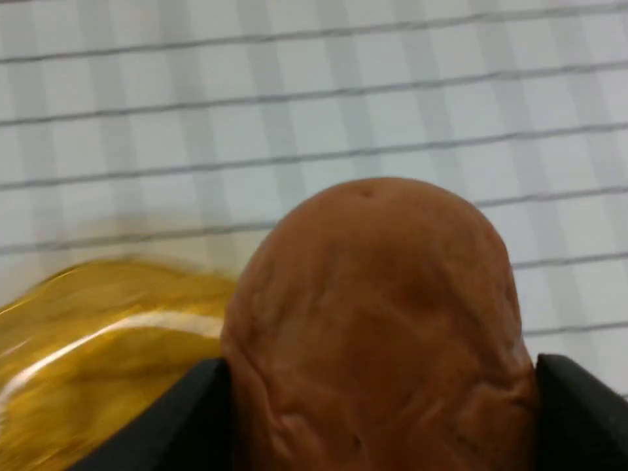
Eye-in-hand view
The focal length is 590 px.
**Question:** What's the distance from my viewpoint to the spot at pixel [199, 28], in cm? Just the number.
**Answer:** 37

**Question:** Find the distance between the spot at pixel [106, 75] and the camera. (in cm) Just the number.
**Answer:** 37

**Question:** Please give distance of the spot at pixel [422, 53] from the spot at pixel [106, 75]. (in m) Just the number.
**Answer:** 0.19

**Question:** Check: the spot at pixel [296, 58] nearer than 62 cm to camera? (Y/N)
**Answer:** Y.

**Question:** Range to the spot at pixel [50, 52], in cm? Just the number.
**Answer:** 38

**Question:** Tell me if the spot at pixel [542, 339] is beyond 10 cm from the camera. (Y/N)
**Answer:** Y.

